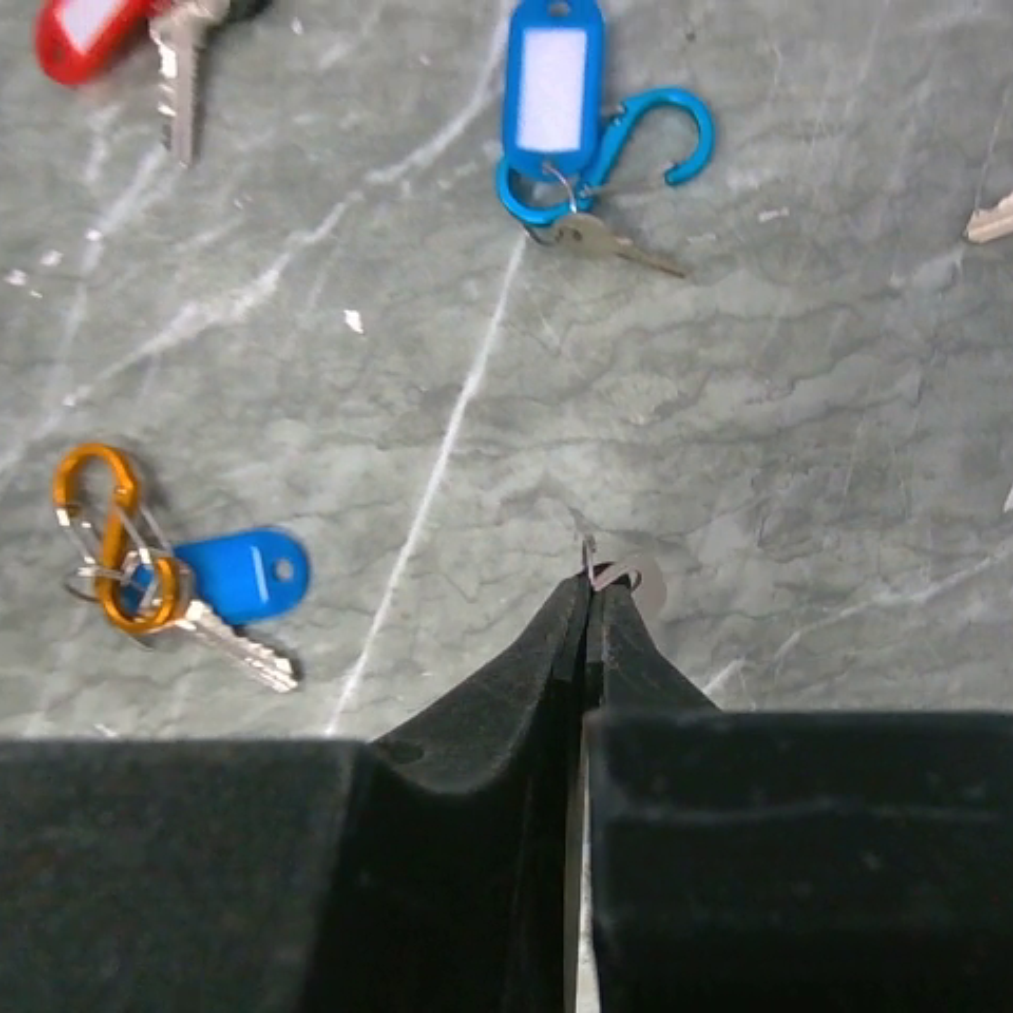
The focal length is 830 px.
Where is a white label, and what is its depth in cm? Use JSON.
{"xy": [551, 51], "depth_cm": 18.9}
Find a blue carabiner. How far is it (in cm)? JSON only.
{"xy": [621, 125], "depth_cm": 18.9}
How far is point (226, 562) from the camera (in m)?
0.204
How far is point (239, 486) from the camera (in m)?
0.207
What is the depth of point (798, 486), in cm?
19.1
